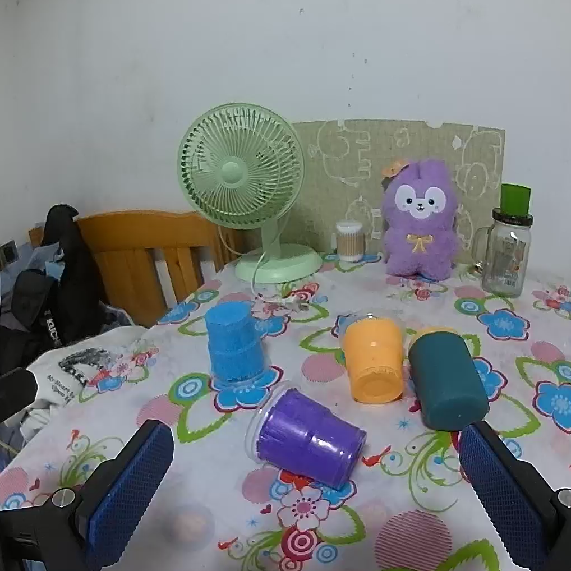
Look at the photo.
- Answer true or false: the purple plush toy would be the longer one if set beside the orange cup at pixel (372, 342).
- true
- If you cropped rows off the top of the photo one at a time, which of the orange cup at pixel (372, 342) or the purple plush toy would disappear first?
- the purple plush toy
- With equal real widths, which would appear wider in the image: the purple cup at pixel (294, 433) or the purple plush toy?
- the purple cup
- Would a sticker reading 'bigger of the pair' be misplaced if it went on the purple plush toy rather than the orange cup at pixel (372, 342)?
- no
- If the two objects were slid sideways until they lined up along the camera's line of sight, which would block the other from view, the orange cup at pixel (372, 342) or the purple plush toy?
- the orange cup
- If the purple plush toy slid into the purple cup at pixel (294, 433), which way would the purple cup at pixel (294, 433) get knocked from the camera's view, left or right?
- left
